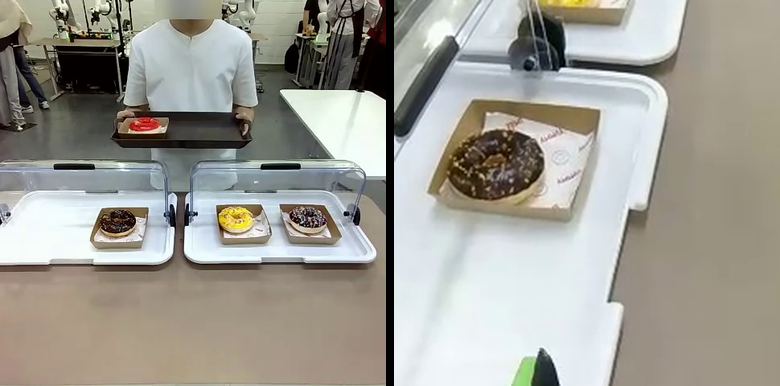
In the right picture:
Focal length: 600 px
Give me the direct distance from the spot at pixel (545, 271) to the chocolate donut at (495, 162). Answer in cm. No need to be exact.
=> 12cm
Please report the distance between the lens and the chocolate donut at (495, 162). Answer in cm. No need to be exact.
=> 57cm
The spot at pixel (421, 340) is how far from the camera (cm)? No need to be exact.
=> 49cm
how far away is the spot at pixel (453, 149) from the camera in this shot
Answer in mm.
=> 593mm
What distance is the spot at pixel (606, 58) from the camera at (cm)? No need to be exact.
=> 67cm
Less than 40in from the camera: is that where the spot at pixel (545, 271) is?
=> yes
